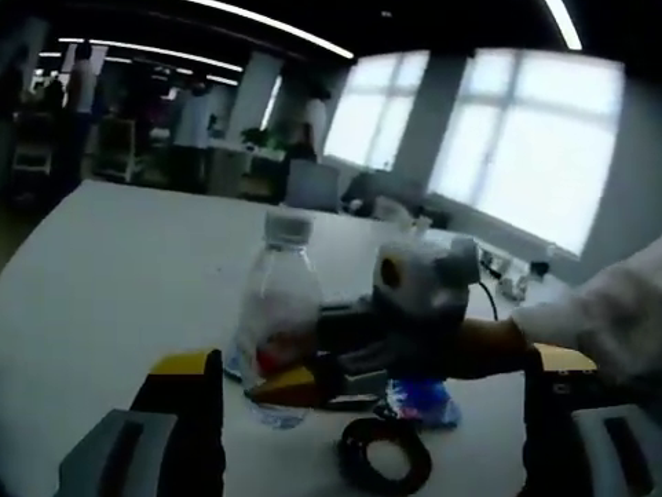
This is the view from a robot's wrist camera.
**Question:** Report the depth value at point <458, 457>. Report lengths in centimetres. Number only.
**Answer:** 27.1

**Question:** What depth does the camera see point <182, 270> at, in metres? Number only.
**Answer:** 0.523

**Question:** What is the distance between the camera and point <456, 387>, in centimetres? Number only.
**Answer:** 41.1

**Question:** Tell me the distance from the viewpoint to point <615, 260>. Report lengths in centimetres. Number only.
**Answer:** 140.8

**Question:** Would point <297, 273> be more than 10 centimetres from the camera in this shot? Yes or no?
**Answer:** yes

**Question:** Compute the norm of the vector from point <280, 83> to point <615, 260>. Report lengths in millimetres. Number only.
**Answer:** 5775

